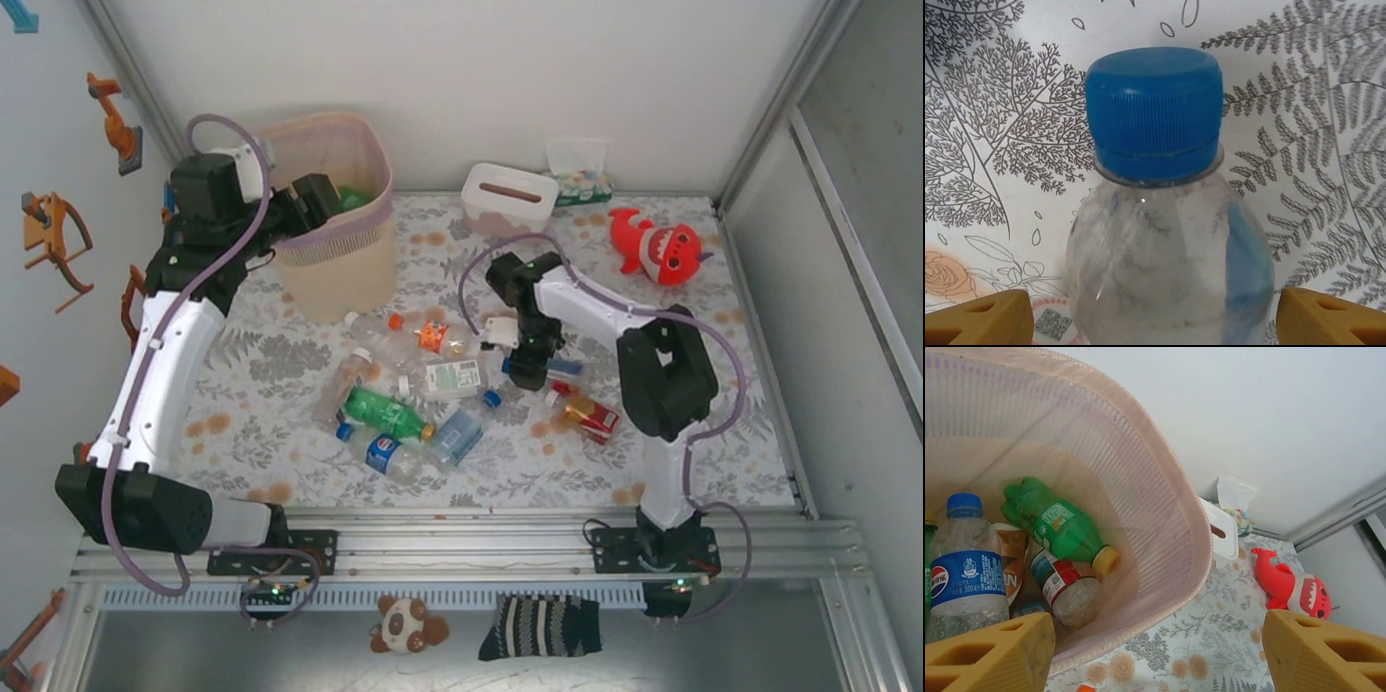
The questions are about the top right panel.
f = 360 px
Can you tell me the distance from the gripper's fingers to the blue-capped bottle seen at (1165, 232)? 26 mm
